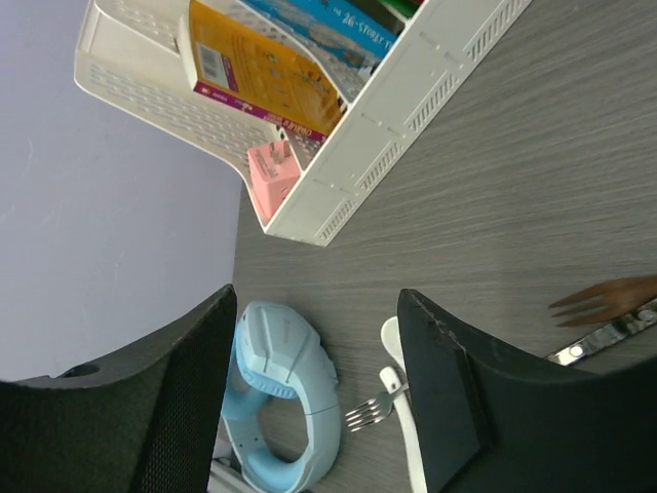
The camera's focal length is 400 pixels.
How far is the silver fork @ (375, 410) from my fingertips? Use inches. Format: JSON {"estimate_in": 11.3}
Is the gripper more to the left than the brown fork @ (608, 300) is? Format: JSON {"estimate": true}
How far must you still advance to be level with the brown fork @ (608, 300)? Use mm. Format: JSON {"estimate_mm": 56}
